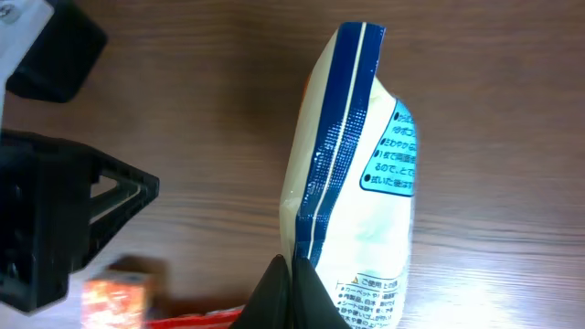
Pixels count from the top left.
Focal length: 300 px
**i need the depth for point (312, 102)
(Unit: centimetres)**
9.6cm.

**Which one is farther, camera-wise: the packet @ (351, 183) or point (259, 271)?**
Point (259, 271).

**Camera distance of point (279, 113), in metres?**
0.264m.

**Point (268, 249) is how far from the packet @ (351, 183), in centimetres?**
20.2cm.

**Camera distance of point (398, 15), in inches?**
9.7in.

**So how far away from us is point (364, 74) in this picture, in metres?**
0.091m.

